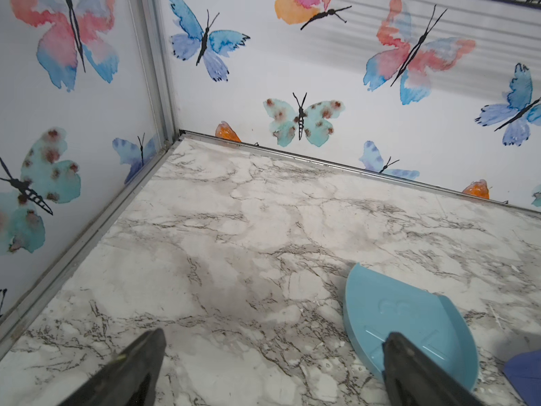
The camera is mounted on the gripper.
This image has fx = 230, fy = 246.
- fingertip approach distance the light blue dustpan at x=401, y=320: 0.121m.
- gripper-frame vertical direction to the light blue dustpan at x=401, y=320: Down.
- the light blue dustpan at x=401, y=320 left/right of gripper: Right.
